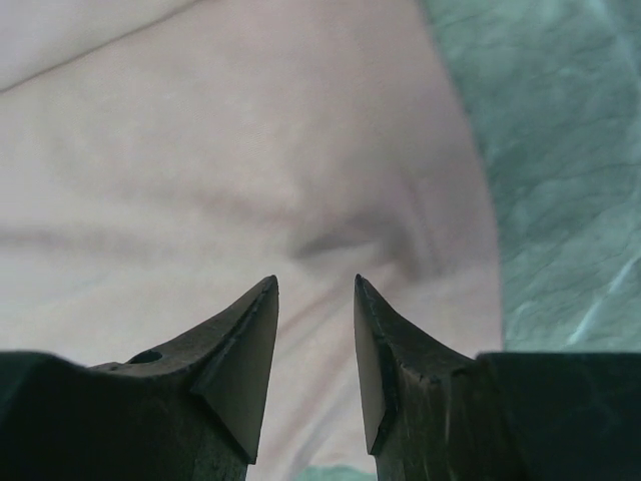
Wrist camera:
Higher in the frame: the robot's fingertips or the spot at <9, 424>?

the robot's fingertips

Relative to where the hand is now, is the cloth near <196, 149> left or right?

left

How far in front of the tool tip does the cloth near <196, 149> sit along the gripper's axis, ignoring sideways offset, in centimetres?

4.1 cm

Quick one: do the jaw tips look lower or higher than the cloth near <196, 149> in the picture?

lower

